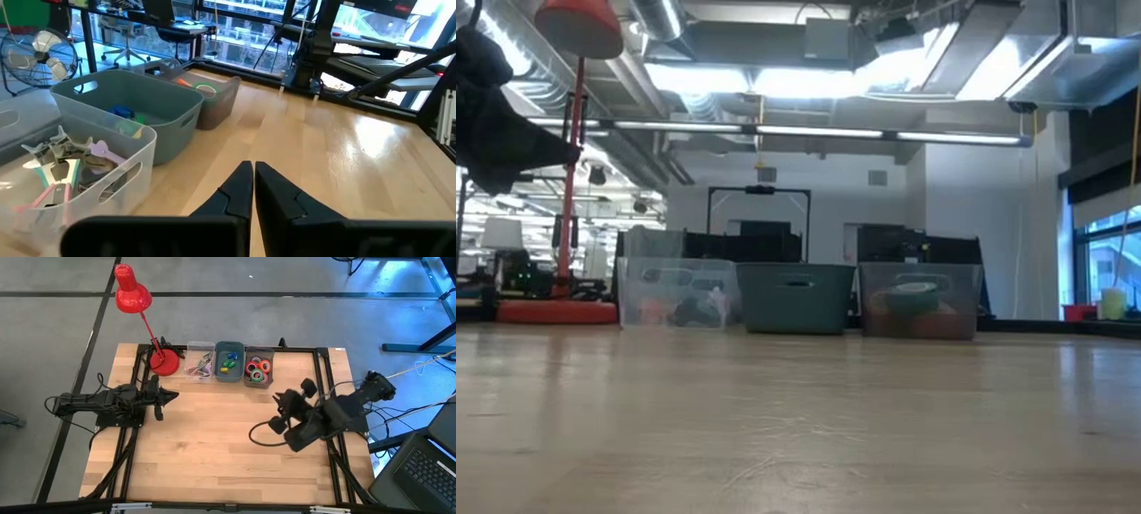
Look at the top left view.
Input: At what distance from the camera does the smoky bin located at (222, 100) appear?
Output: about 44.3cm
Input: At what distance from the camera does the staple removers located at (61, 168) appear?
Output: about 26.6cm
Input: At what distance from the camera does the matte blue-grey bin located at (160, 117) appear?
Output: about 44.0cm
